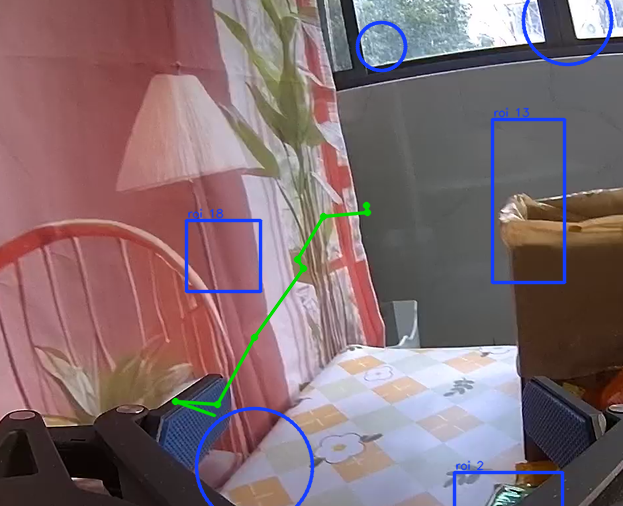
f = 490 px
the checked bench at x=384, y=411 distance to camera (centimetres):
55.6
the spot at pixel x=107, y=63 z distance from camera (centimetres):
41.5
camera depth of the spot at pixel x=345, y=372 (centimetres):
68.5
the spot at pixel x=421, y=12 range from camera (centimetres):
156.6
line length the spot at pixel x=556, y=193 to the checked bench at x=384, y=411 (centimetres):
120.2
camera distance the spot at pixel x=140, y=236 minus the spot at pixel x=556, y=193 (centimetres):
-100.3
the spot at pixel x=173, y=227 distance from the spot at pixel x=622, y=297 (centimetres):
41.9
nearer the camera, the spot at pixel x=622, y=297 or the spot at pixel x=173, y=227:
spot at pixel x=622, y=297
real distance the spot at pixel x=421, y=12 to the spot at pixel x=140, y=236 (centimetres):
148.6
